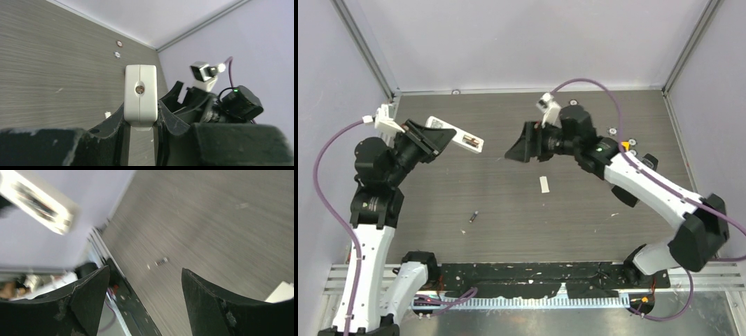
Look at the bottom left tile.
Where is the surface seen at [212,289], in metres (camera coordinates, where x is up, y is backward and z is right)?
(-0.021, -0.090, 0.039)

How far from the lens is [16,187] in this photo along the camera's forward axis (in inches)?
5.97

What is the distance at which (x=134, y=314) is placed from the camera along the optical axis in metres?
0.49

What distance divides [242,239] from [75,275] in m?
0.46

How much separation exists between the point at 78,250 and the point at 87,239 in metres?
0.08

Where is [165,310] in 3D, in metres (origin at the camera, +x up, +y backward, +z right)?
(-0.161, -0.418, 0.049)

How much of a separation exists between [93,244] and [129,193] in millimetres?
308

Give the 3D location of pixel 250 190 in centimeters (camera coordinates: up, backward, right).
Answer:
(13.6, -31.8, 22.0)

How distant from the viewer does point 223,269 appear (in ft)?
1.09

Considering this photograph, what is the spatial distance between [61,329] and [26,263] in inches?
31.42

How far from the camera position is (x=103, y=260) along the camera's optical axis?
0.66 m

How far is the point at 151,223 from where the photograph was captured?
49.9 cm

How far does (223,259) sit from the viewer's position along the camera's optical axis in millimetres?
336

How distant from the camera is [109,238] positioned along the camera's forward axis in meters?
0.65

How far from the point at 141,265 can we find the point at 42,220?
14.24 inches

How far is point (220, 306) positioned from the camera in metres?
0.07

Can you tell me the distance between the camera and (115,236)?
623mm

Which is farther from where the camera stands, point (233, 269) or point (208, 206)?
point (208, 206)

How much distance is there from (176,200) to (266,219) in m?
0.23

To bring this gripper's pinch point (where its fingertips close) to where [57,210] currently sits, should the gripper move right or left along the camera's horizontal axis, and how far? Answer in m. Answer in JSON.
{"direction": "left", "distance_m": 0.088}

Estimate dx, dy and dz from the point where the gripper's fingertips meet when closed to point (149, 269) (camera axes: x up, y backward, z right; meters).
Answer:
(-0.036, -0.328, 0.009)

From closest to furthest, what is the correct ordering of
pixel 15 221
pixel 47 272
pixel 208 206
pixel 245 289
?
1. pixel 245 289
2. pixel 208 206
3. pixel 15 221
4. pixel 47 272

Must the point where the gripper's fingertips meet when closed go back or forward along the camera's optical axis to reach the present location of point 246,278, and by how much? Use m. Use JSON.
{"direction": "forward", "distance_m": 0.153}

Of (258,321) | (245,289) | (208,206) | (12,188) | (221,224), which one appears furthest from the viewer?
(208,206)

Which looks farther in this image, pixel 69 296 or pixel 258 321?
pixel 69 296

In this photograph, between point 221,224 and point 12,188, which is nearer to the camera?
point 12,188

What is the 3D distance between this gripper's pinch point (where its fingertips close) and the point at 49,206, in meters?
0.12
